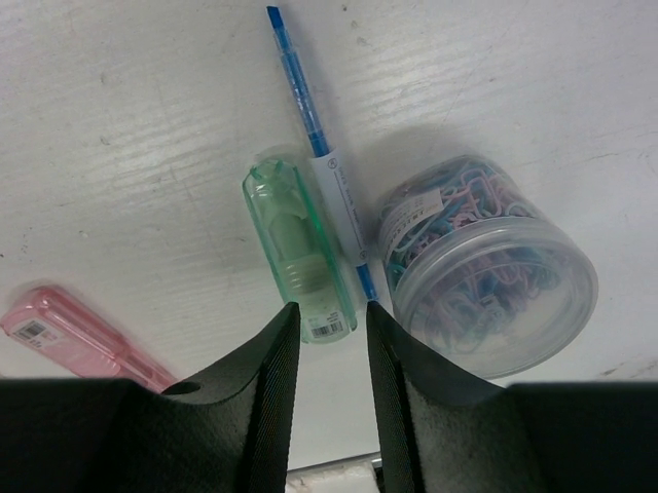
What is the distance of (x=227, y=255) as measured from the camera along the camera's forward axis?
0.162 m

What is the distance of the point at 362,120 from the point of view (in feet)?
0.444

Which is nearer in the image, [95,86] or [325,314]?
[95,86]

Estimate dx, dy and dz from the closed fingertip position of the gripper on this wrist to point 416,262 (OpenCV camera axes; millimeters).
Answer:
(27, -15, -21)

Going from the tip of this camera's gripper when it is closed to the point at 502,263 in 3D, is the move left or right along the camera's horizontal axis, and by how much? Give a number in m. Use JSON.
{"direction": "right", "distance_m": 0.051}

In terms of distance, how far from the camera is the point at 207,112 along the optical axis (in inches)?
5.11

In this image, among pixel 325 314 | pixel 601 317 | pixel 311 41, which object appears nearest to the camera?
pixel 311 41

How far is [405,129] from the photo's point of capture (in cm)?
13.8

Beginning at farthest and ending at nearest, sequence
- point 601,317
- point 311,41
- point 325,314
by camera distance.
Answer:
point 601,317, point 325,314, point 311,41

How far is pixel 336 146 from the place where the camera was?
140 millimetres

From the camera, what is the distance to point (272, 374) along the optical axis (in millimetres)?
87

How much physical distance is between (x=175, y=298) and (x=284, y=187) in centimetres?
7.2

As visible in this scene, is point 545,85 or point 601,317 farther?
point 601,317

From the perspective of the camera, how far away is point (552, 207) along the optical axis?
0.531 ft

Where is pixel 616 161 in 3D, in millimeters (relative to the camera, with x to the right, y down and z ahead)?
(107, -35, 153)

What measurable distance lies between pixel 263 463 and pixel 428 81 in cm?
11.8

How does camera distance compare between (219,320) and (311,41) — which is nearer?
(311,41)

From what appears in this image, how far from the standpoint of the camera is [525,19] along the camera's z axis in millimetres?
122

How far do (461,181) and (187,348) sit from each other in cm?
14.3

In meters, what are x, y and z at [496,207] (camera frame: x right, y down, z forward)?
(0.051, -0.014, 0.129)

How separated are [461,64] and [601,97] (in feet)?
0.174

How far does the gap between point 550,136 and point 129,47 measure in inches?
5.58

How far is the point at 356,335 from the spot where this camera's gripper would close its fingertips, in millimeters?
50

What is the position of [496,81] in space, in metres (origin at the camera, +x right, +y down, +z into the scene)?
(0.052, -0.056, 0.132)

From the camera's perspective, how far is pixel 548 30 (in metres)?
0.124

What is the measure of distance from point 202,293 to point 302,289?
0.147 feet

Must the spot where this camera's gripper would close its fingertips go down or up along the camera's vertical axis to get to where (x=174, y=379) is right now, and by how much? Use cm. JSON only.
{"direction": "down", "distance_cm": 4.5}
